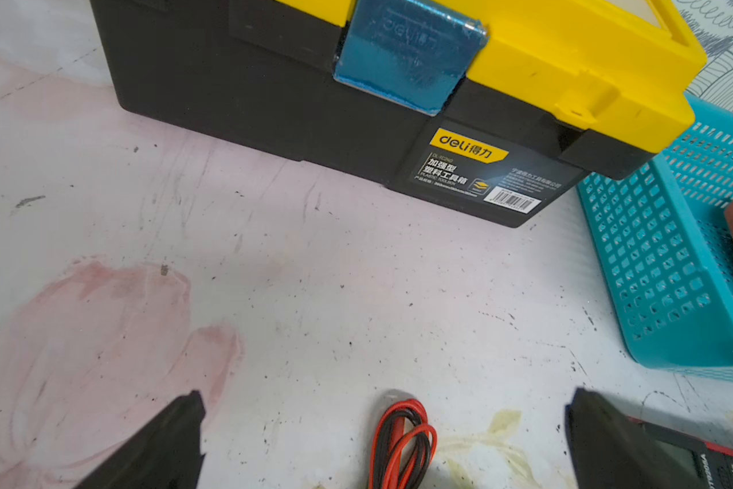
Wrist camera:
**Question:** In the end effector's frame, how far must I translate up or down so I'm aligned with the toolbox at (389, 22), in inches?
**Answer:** 2.9 up

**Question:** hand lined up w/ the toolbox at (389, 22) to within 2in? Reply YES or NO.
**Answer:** NO

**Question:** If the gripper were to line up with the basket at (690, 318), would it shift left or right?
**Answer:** right

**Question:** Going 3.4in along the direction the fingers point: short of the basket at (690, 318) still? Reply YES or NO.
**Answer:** YES

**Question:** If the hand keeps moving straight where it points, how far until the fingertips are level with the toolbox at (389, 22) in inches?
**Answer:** 5.5

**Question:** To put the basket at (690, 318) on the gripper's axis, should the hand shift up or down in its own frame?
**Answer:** down

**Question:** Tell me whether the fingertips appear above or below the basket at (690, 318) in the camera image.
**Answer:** below

